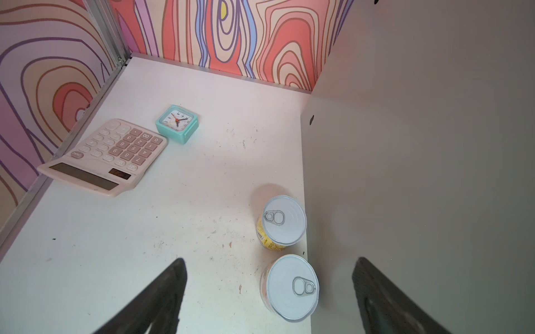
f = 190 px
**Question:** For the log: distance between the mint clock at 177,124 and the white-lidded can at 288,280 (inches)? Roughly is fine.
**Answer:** Around 13 inches

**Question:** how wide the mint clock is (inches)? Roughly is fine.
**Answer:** Around 3 inches

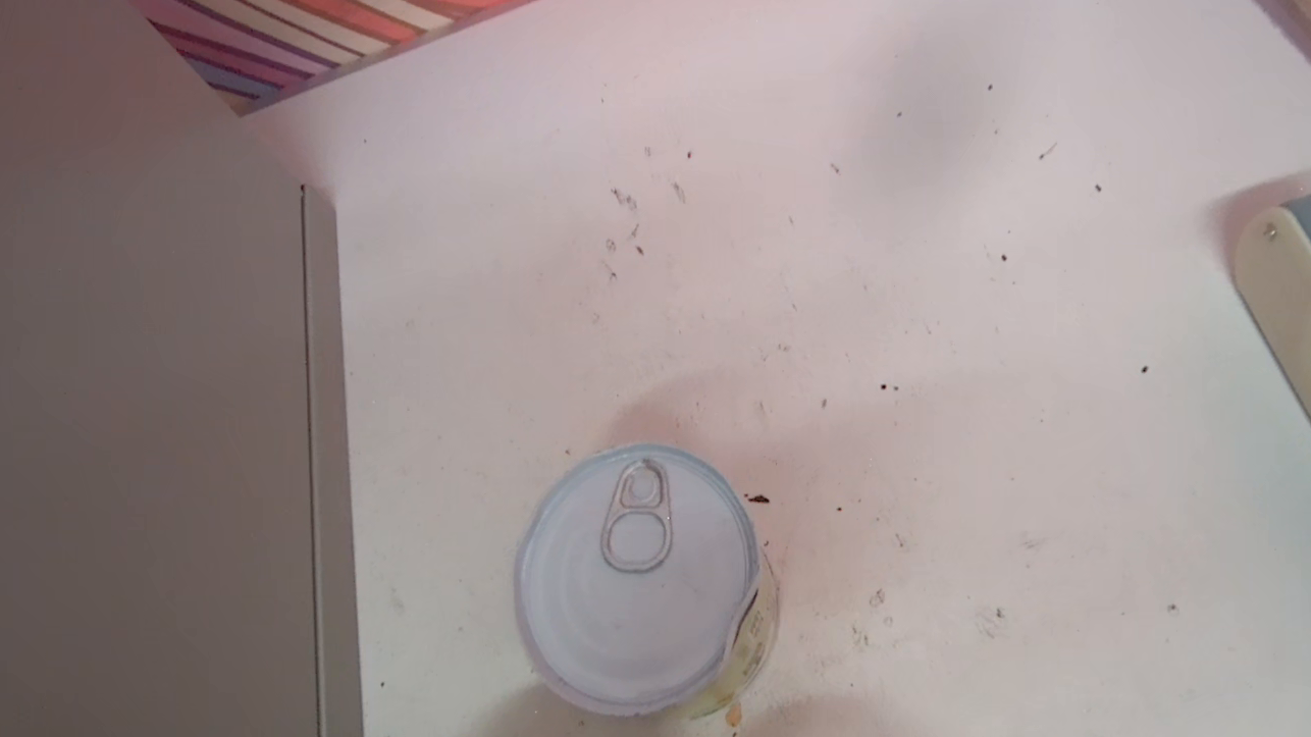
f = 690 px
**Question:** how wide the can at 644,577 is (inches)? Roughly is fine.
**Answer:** Around 3 inches

